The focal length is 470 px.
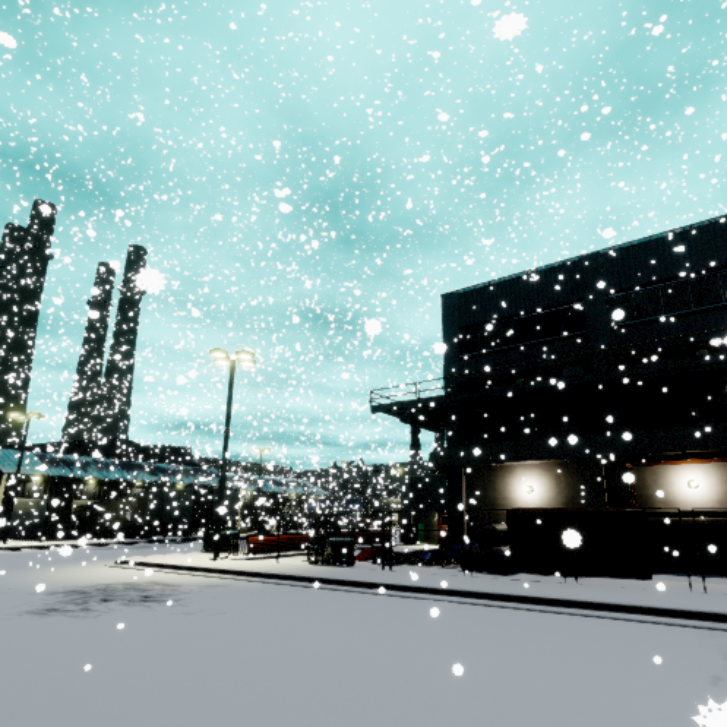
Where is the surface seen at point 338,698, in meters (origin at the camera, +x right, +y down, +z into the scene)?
(-0.29, 4.16, 5.53)

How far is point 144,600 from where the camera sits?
41.4ft

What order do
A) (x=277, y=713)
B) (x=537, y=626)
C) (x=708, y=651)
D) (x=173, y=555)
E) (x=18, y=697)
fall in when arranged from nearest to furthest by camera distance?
(x=277, y=713)
(x=18, y=697)
(x=708, y=651)
(x=537, y=626)
(x=173, y=555)

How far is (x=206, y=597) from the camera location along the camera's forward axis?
1294cm

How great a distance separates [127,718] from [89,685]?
5.12ft

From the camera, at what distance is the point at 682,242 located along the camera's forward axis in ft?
70.1

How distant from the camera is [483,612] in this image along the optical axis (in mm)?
10400

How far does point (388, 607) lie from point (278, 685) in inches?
223

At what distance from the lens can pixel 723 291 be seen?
19.9m

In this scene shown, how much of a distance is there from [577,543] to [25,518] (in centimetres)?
5466

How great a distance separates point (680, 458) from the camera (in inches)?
686

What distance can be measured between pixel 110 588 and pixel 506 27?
17.5m

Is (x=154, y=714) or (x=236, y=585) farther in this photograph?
(x=236, y=585)

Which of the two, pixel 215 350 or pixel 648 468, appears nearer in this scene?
pixel 648 468

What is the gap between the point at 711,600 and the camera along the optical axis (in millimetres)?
9969

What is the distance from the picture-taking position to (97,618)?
10505mm

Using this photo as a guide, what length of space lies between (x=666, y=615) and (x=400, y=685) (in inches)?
270

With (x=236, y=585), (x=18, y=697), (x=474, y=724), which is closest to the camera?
(x=474, y=724)

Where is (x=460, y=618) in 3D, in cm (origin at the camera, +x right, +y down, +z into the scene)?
(216, 567, 983)

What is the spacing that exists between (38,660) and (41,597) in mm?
7367

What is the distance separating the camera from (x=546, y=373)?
2353cm

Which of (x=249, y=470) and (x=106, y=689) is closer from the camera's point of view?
(x=106, y=689)

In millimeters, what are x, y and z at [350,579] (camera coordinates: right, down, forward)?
(-359, 6772, 14094)
